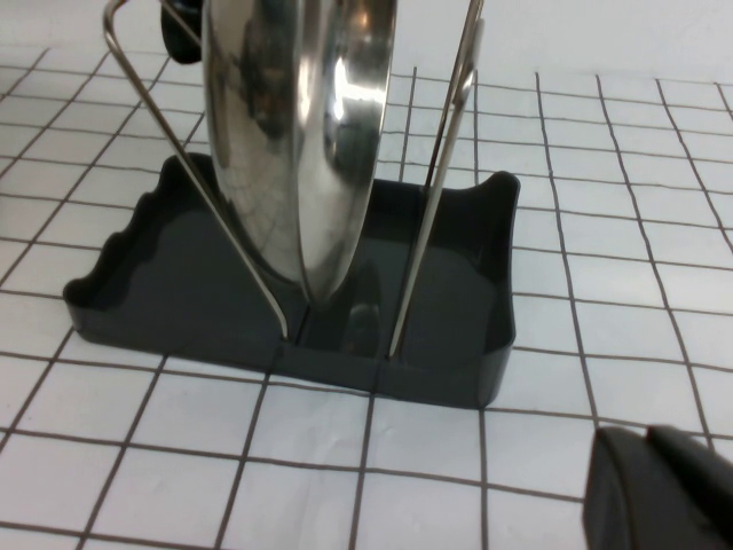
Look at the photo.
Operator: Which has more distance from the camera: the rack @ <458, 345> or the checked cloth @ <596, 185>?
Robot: checked cloth
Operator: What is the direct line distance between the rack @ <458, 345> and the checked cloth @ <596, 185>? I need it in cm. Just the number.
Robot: 19.1
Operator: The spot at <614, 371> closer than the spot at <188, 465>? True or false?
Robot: False
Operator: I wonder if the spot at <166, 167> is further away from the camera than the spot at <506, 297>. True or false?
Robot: True
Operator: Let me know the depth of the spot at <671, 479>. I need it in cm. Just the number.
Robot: 9.0
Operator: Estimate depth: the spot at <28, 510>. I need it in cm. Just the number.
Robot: 27.8
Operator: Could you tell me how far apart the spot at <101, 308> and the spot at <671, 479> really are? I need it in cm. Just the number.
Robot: 32.4
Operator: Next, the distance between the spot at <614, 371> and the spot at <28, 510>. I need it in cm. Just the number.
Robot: 27.8
